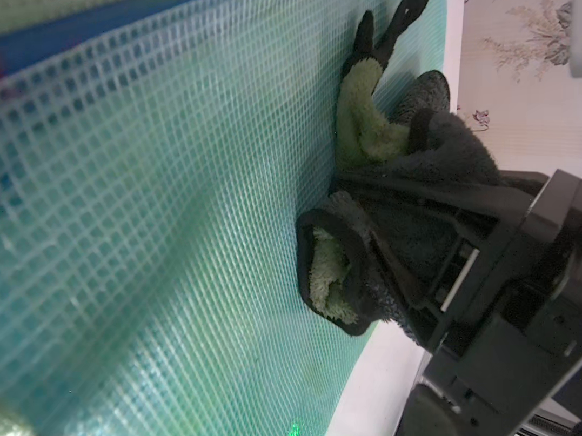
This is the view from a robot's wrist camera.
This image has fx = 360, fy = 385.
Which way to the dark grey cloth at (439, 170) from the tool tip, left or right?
Right
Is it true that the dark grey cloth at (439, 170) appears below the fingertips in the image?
No
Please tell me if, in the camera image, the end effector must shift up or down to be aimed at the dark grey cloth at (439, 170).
Up
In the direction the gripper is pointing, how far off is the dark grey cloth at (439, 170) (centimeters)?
Around 7.4 cm
